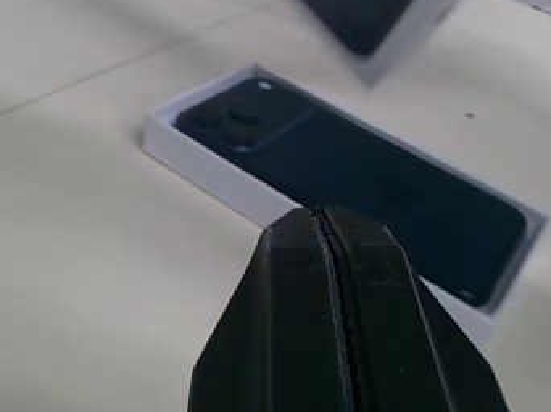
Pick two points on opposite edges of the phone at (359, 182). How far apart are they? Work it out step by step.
True size ≈ 15.8 cm
Endpoints: (206, 101), (517, 267)
Size in the image = √((517 − 206)² + (267 − 101)²) = 353 px
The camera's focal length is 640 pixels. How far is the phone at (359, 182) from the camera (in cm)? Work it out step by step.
Depth = focal length × true size ÷ size in the image = 640 × 15.8 ÷ 353 = 28.6 cm
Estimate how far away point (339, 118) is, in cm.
32.3
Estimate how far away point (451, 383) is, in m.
0.063
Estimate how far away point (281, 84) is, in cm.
33.8
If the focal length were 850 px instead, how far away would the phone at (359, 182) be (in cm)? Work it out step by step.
Depth = focal length × true size ÷ size in the image = 850 × 15.8 ÷ 353 = 38.0 cm
